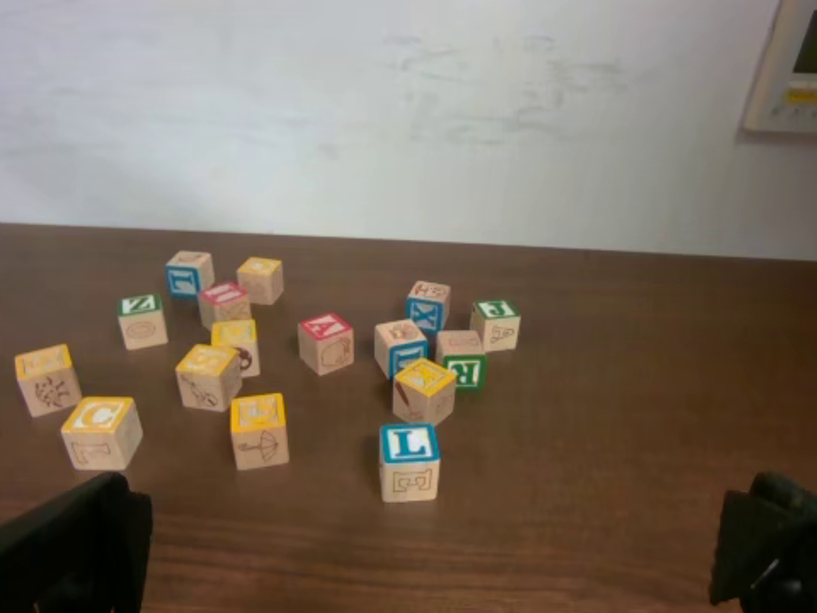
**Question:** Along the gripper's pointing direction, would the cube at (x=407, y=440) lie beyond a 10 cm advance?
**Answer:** yes

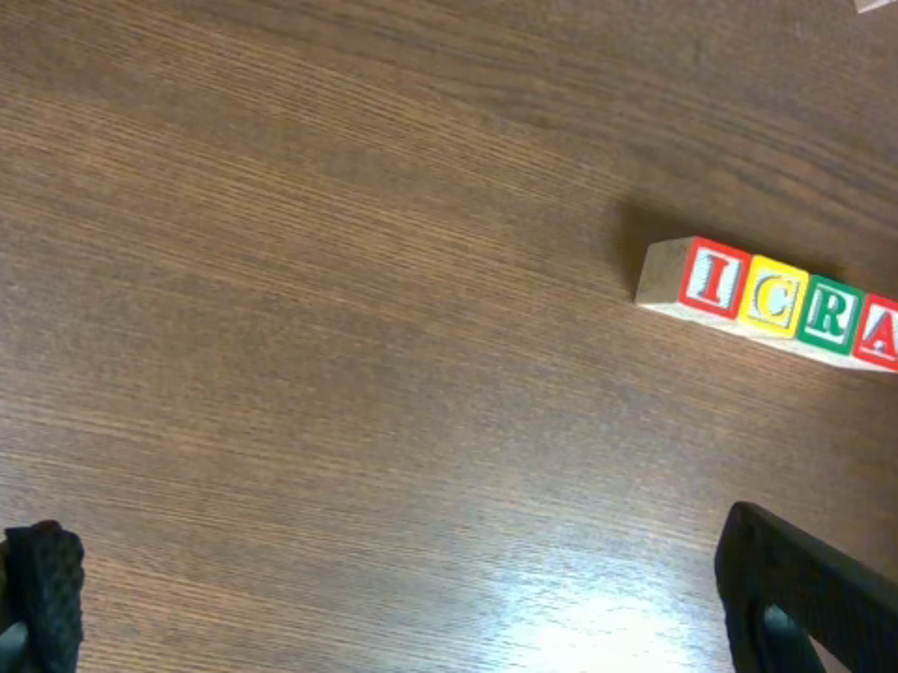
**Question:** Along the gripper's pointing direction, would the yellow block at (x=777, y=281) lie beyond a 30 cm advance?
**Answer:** no

